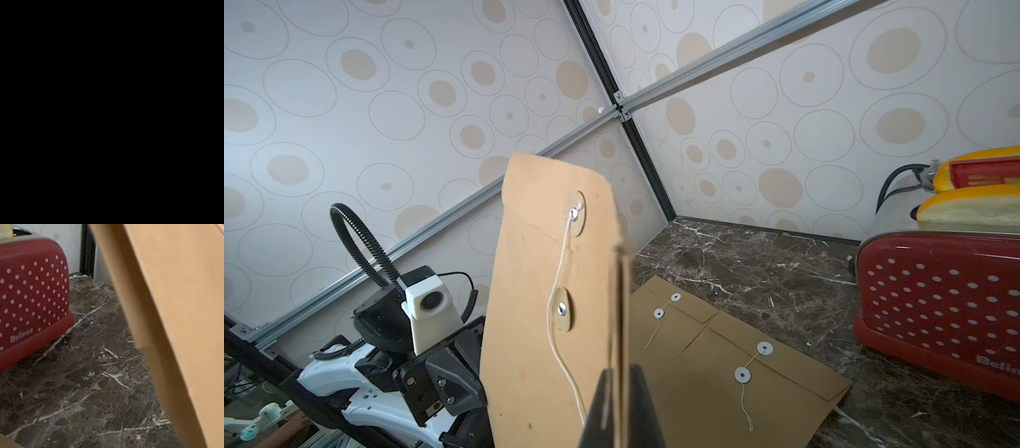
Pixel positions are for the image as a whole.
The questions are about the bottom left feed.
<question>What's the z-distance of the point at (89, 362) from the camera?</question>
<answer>about 62.1 cm</answer>
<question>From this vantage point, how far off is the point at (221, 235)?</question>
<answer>about 15.3 cm</answer>
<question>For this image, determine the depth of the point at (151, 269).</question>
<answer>about 7.3 cm</answer>
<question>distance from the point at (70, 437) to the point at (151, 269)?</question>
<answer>about 44.6 cm</answer>
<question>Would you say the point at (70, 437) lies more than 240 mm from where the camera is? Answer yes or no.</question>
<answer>yes</answer>
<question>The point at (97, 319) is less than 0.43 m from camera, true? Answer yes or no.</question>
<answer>no</answer>
